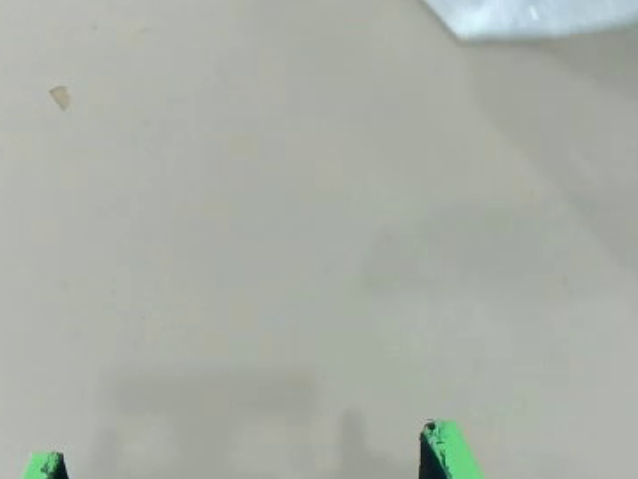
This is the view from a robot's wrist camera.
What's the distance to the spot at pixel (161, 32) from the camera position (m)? It's roughly 0.271 m from the lens.
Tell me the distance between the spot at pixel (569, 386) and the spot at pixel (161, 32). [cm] Around 23.1 cm.
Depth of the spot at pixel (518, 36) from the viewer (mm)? Looks like 268 mm.
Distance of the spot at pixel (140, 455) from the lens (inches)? That's 9.5 in.
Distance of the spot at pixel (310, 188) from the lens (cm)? Roughly 25.8 cm.
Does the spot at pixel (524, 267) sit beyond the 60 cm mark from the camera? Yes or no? No
